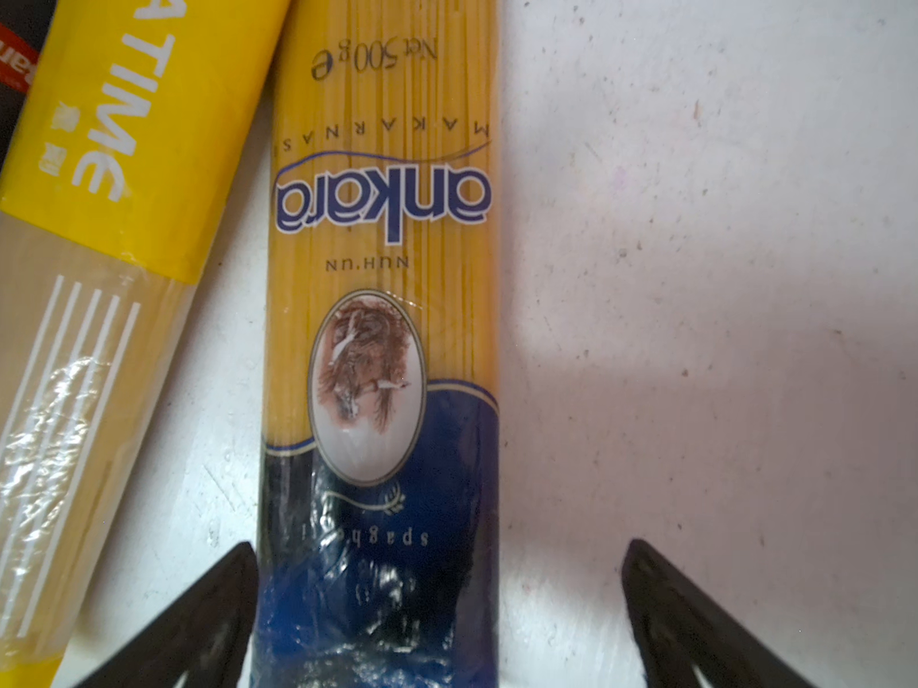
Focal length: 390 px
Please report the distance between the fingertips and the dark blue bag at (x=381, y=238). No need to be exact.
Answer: Around 9 centimetres.
